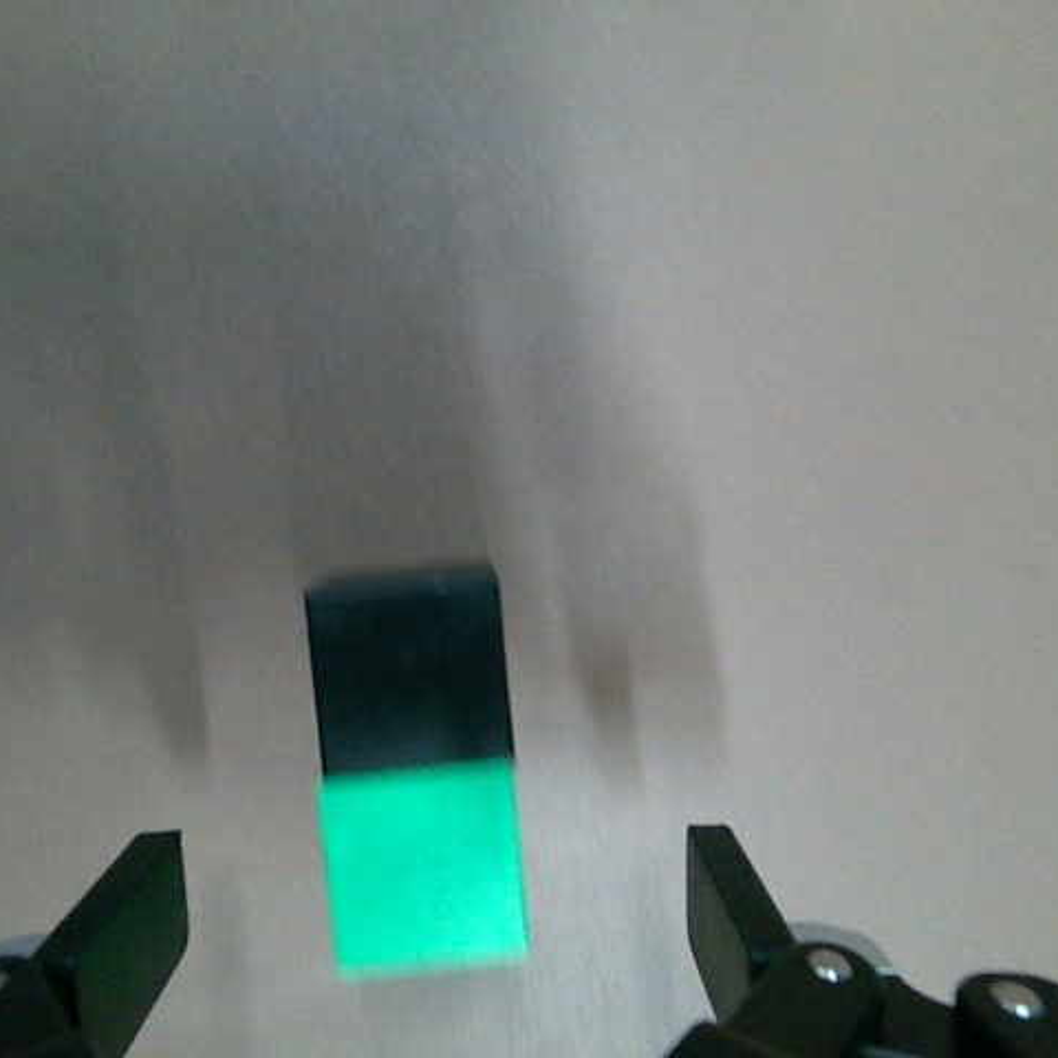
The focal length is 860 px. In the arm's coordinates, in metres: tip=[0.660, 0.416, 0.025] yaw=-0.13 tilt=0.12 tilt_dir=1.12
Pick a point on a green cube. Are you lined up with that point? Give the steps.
Green cube: pixel (424, 867)
Where the gripper would land: (436, 842)
Offset right in the picture ≈ -0.001 m
Offset up in the picture ≈ 0.005 m (measured in the arm's xy plane; from this camera angle, the point appears below the landing spot)
Picture right, in the arm's axes = (cos(yaw), sin(yaw)) = (cos(-0.13), sin(-0.13)) = (0.992, -0.130)
Picture up, in the arm's axes = (-sin(yaw), cos(yaw)) = (0.130, 0.992)
Move = offset right * picture right + offset up * picture up = -0.001 * (0.992, -0.130) + 0.005 * (0.130, 0.992) = (0.000, 0.005) m
Goal = tip + move = (0.660, 0.416) + (0.000, 0.005) = (0.660, 0.421) m
Distance to move = sqrt(0.000^2 + 0.005^2) = 0.005 m
Lined up (within 0.02 m)? 0.005 < 0.02, so yes
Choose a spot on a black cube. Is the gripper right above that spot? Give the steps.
Black cube: pixel (411, 664)
Where the gripper would land: (436, 842)
Offset right in the picture ≈ -0.003 m
Offset up in the picture ≈ 0.038 m
Picture right, in the arm's axes = (cos(yaw), sin(yaw)) = (cos(-0.13), sin(-0.13)) = (0.992, -0.130)
Picture up, in the arm's axes = (-sin(yaw), cos(yaw)) = (0.130, 0.992)
Move = offset right * picture right + offset up * picture up = -0.003 * (0.992, -0.130) + 0.038 * (0.130, 0.992) = (0.002, 0.038) m
Goal = tip + move = (0.660, 0.416) + (0.002, 0.038) = (0.662, 0.454) m
Distance to move = sqrt(0.002^2 + 0.038^2) = 0.038 m
Lined up (within 0.02 m)? 0.038 >= 0.02, so no
